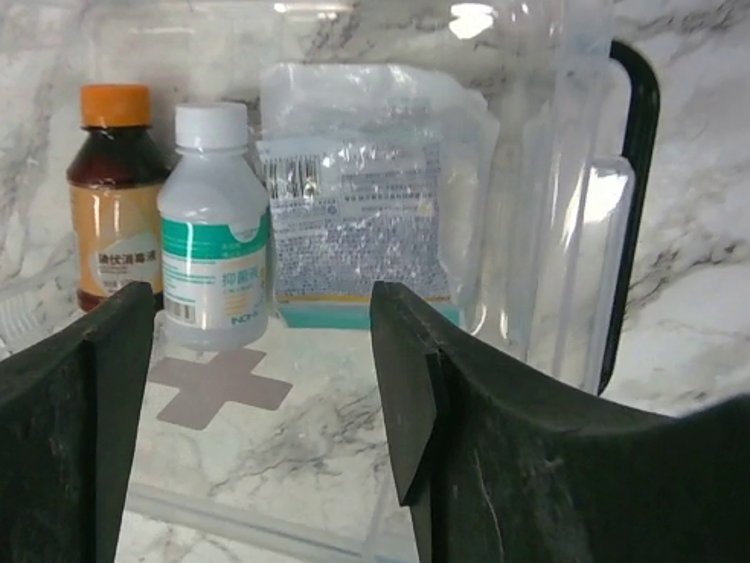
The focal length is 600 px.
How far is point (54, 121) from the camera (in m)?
0.30
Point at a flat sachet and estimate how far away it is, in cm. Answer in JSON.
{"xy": [371, 202], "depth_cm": 24.1}
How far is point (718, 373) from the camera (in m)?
0.23
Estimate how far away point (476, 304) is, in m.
0.26
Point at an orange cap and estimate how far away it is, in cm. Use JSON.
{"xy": [116, 106], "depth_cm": 24.5}
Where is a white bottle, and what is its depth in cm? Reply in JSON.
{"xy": [214, 232], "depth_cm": 23.4}
